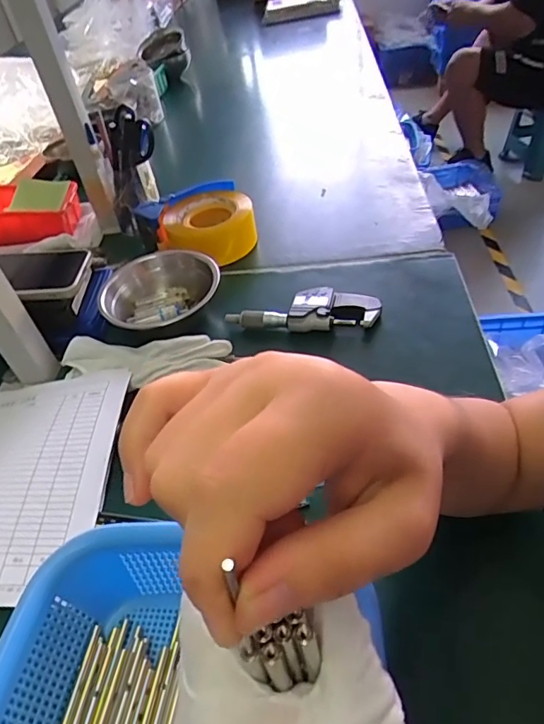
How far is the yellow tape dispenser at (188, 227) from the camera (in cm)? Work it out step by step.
Endpoints: (136, 223), (255, 223)
Real size ≈ 15.8 cm
Size in pixels = 255 - 136 = 119 px
Focal length ≈ 500 px
Depth = focal length · real size / size in pixels = 500 · 15.8 / 119 = 66.4 cm
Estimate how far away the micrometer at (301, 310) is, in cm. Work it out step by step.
Endpoints: (225, 315), (382, 305)
Real size ≈ 16.8 cm
Size in pixels = √((382 - 225)² + (315 - 305)²) = 157 px
Depth = focal length · real size / size in pixels = 500 · 16.8 / 157 = 53.5 cm
